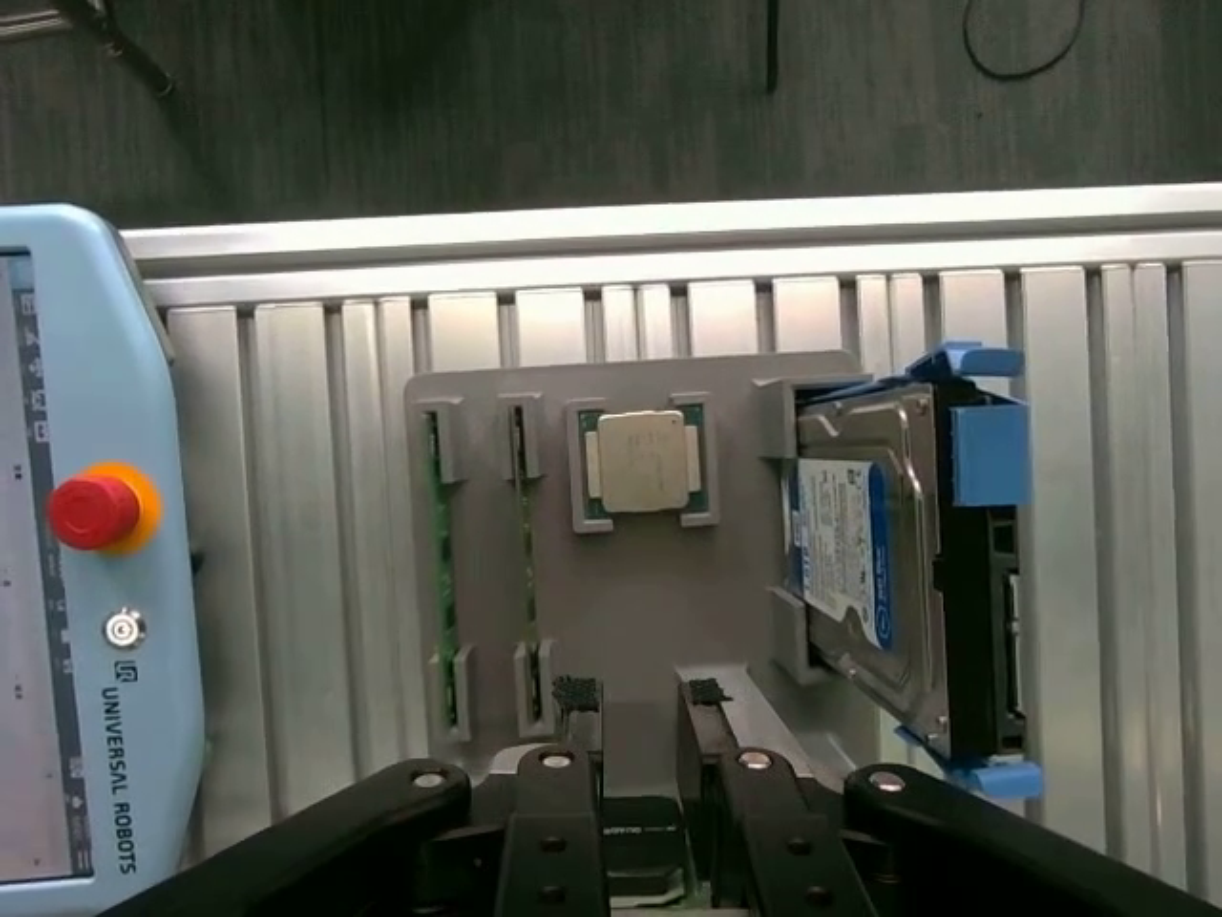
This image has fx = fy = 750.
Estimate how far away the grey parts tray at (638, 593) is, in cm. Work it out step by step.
Physical size ≈ 19.3 cm
Opposite edges: (631, 364), (656, 783)
Size in pixels = √((656 - 631)² + (783 - 364)²) = 420 px
Distance = focal length × physical size / size in pixels = 750 × 19.3 / 420 = 34.5 cm
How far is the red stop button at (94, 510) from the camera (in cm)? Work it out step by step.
Physical size ≈ 2.9 cm
Opposite edges: (94, 474), (94, 549)
Size in pixels = 549 - 474 = 75 px
Distance = focal length × physical size / size in pixels = 750 × 2.9 / 75 = 29.0 cm
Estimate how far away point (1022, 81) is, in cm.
123.2
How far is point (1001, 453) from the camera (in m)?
0.193
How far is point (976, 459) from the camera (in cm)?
19.3
